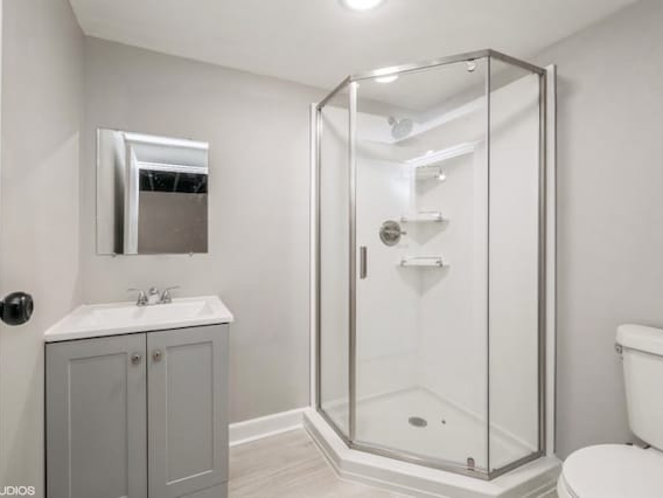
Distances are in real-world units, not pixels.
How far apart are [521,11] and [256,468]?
2739mm

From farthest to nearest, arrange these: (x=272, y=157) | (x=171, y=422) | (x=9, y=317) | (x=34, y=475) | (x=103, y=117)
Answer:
(x=272, y=157) > (x=103, y=117) > (x=171, y=422) > (x=34, y=475) > (x=9, y=317)

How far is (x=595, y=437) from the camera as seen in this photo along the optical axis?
5.42 feet

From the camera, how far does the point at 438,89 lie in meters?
2.01

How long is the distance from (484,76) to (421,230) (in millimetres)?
975

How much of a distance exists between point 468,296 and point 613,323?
2.31 feet

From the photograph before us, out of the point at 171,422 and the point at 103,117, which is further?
the point at 103,117

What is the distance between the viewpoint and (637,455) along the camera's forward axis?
4.10ft

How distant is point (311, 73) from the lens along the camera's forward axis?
2071 mm

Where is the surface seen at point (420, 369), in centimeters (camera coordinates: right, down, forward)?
(65, 89, 237)

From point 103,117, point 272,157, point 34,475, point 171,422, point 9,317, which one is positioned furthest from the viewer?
point 272,157

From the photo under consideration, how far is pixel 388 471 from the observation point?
162 cm

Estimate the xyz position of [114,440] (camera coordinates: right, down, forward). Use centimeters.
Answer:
(-90, 79, 126)

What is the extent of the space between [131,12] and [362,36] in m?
1.17

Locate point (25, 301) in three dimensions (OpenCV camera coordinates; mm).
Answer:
(-556, 94, 541)

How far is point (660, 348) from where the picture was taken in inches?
52.4

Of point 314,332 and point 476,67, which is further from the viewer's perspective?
point 314,332

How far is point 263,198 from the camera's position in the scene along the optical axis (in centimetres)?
208

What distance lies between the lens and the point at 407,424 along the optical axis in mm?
2046

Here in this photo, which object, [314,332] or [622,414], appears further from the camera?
[314,332]

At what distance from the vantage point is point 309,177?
222 cm

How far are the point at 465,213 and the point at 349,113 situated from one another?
98 cm

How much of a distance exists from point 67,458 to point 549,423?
2.33 metres
